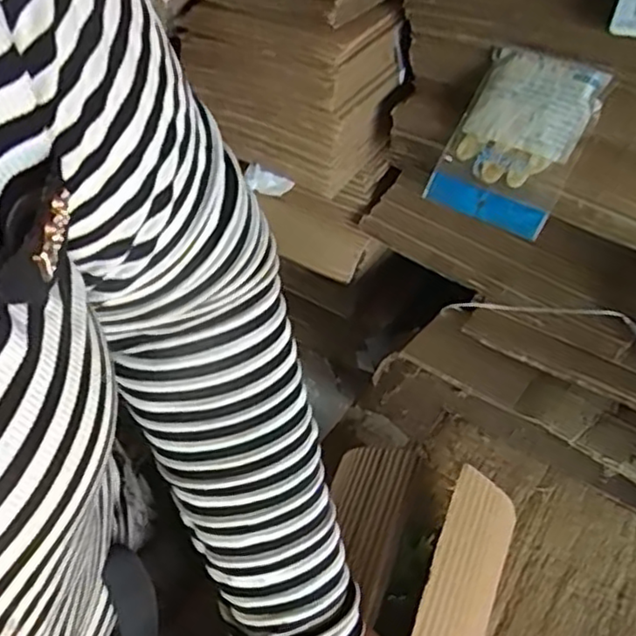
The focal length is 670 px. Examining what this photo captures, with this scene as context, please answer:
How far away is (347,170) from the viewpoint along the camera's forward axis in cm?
85.9

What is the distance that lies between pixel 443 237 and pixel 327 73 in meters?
0.232

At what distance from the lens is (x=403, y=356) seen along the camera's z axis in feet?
2.455

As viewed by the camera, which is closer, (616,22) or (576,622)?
(576,622)

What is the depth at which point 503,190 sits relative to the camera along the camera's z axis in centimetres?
73.5

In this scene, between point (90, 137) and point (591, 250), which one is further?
point (591, 250)

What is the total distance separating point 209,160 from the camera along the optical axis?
0.936 feet

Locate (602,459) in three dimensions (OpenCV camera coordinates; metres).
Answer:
(0.278, 0.140, 0.668)

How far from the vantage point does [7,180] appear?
0.176 m

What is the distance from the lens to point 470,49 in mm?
769

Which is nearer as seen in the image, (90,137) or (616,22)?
(90,137)

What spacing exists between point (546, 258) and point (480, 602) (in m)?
0.396

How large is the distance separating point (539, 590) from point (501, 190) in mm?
402

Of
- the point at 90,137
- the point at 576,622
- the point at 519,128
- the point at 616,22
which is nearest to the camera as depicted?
the point at 90,137

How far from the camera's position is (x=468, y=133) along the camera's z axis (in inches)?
29.65

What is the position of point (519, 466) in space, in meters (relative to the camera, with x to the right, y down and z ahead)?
(0.198, 0.147, 0.666)

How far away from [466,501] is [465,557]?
0.134 feet

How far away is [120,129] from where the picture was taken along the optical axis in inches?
8.66

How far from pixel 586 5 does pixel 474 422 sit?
0.424 metres

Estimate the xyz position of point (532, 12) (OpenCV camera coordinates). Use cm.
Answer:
(22.1, -31.5, 73.3)

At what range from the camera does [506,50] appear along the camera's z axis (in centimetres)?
73.6

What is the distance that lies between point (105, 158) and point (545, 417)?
578mm

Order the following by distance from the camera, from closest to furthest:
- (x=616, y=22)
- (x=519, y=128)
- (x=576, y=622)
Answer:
(x=576, y=622) → (x=616, y=22) → (x=519, y=128)
